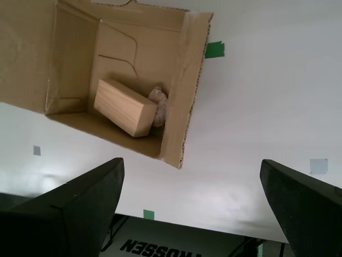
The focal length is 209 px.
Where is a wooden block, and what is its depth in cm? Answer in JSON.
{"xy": [124, 107], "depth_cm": 35.3}
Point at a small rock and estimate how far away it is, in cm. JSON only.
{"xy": [159, 106], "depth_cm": 36.7}
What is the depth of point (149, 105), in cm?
34.1
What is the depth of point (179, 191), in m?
0.408
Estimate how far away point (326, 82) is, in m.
0.301
